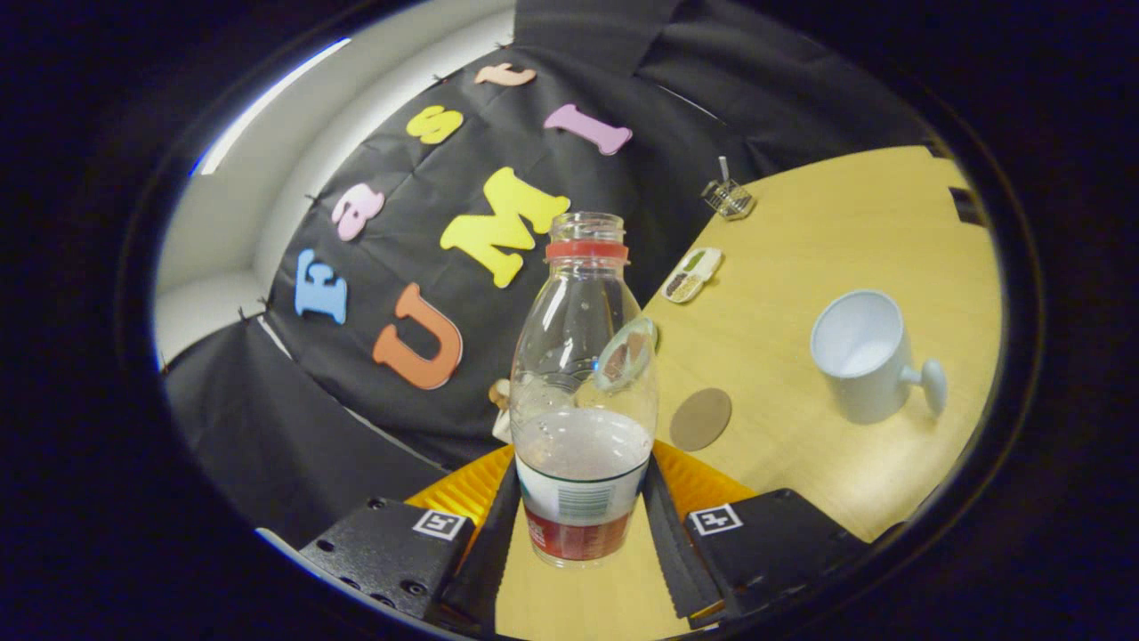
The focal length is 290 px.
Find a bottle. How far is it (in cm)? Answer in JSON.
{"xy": [583, 372], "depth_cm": 9.7}
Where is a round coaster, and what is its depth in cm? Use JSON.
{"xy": [701, 415], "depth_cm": 35.0}
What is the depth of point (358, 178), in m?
0.752
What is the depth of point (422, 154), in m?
0.762
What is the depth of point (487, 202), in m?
0.786
